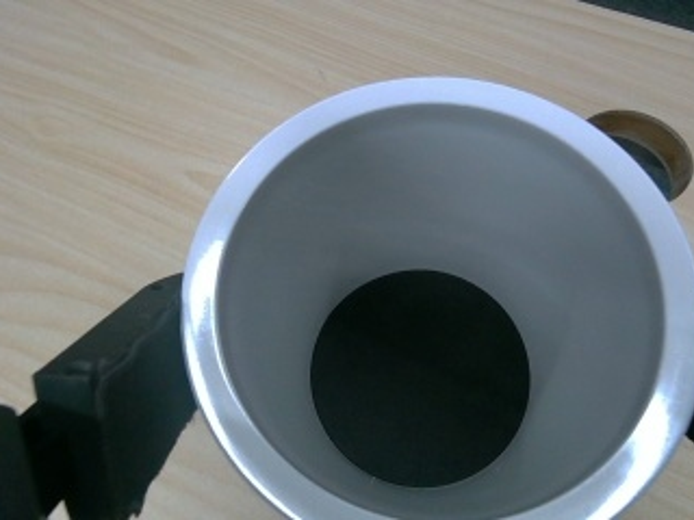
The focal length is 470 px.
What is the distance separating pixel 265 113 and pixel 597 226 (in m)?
0.17

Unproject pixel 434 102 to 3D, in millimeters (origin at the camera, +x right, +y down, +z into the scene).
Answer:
(15, -28, 81)

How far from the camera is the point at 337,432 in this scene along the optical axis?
4.65 inches

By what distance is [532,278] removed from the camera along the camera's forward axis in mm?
103

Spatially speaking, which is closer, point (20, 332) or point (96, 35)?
point (20, 332)

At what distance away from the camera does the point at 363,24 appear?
23.7cm

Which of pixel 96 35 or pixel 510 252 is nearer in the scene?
pixel 510 252

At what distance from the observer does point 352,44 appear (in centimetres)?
23.2

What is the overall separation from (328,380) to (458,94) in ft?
0.26

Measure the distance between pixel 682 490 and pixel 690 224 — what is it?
0.323 feet

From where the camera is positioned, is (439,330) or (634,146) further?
(634,146)

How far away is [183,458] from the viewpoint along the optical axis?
162 mm

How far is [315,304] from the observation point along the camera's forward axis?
120mm

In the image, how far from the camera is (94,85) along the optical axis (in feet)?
0.78

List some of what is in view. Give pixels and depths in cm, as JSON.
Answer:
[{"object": "cup", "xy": [445, 302], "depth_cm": 12.8}]

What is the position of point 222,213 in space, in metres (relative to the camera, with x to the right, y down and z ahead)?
(-0.021, -0.008, 0.080)

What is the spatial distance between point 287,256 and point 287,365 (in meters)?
0.03

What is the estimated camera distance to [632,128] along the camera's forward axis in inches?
8.00
